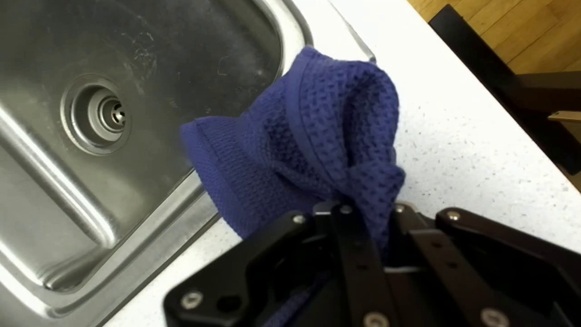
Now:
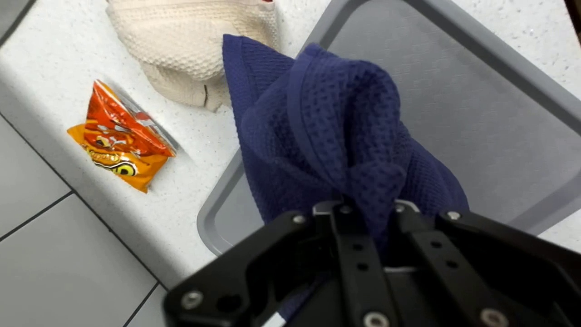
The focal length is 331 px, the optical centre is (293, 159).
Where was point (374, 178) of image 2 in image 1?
moved
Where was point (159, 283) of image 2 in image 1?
out of view
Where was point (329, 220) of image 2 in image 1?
on the gripper
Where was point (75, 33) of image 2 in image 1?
out of view
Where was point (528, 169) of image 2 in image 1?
out of view
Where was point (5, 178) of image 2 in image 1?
out of view
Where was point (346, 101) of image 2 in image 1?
moved
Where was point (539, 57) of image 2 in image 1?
out of view
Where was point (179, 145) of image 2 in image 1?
out of view
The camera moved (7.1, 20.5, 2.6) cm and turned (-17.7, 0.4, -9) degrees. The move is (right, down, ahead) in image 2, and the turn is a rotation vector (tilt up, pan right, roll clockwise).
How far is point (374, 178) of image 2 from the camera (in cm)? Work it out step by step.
Match in image 1: it moved, so can't triangulate
Depth ~ 12.7 cm
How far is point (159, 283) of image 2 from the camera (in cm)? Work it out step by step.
Match in image 1: out of view, so can't triangulate
Depth ~ 56.8 cm
